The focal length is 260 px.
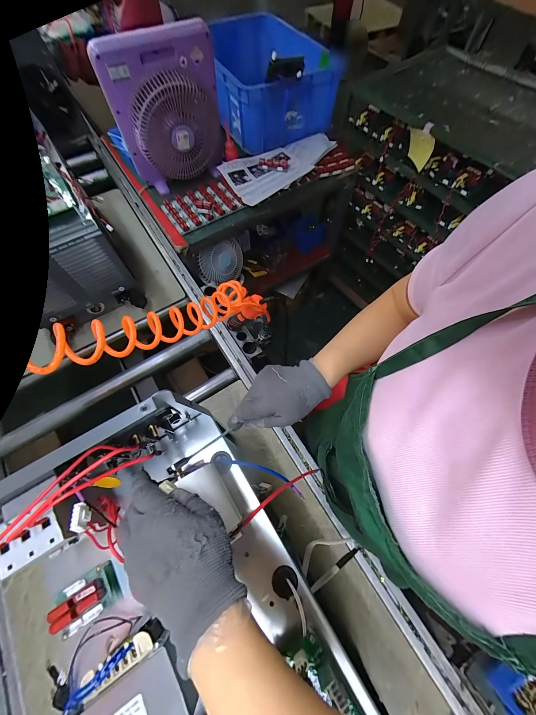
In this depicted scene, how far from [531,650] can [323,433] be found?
367mm

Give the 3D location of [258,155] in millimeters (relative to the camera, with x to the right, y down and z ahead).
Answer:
(-32, -725, 923)

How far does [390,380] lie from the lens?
233mm

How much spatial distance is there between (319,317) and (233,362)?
3.300ft

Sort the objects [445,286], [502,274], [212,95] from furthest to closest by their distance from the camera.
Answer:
[212,95], [445,286], [502,274]

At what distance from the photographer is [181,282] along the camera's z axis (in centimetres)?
79.8

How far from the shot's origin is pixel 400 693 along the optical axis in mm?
436

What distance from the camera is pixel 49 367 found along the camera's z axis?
0.980 ft

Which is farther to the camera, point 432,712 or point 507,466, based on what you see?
point 432,712

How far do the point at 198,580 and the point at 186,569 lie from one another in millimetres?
13

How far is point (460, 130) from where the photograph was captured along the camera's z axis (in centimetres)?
81.3

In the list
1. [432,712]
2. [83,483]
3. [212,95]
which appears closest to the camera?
[83,483]

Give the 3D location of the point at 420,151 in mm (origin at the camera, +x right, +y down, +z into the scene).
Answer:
(492, -664, 833)

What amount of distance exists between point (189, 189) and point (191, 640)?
1074 millimetres

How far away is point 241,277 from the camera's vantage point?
1.17 meters

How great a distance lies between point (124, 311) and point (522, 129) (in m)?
1.37

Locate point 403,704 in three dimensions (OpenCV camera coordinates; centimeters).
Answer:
(22.6, 57.9, 43.0)

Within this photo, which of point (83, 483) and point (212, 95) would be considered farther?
point (212, 95)

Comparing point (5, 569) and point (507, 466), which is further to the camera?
point (5, 569)

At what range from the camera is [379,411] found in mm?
232

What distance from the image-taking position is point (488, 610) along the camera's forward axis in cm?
15.1

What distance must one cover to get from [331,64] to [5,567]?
4.746 feet

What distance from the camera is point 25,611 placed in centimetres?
48.5
